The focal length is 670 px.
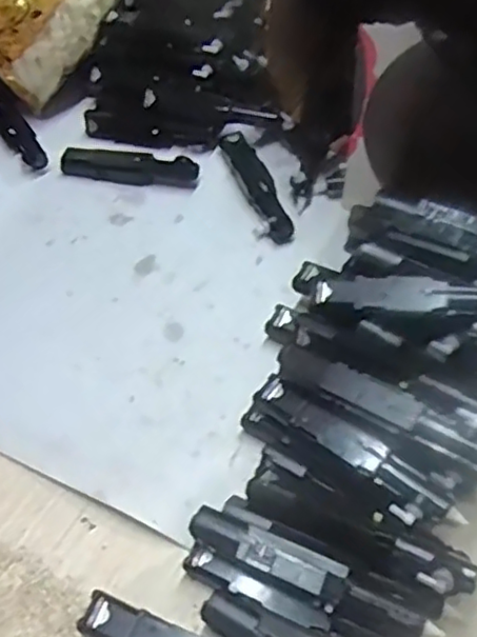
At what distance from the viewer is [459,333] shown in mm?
416

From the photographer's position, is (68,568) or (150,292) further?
(150,292)

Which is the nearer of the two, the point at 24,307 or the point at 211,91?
the point at 24,307

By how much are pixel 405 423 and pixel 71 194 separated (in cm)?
34.2

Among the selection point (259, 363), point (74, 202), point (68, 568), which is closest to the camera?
point (68, 568)

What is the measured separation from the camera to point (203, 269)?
20.01 inches

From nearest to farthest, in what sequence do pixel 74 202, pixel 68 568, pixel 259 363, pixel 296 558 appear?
pixel 296 558, pixel 68 568, pixel 259 363, pixel 74 202

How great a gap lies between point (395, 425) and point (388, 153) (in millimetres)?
215

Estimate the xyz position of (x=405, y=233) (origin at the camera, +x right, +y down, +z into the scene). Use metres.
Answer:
(0.108, -0.056, 0.440)

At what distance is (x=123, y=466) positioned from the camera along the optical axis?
16.37 inches

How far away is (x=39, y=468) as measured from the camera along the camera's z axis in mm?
419

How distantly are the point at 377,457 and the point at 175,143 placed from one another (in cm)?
33.0

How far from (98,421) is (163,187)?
218 millimetres

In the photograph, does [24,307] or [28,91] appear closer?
[24,307]

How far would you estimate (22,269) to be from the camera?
516 mm

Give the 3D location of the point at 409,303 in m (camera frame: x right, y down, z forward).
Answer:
(0.103, -0.009, 0.414)

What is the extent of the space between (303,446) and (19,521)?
17.6 cm

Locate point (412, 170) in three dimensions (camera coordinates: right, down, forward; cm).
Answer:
(12.8, -11.1, 50.0)

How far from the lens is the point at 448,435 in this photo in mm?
362

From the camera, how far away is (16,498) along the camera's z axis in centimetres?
40.9

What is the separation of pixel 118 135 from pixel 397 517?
388 mm

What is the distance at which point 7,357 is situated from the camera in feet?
1.551

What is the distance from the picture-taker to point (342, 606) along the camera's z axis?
34.0 cm
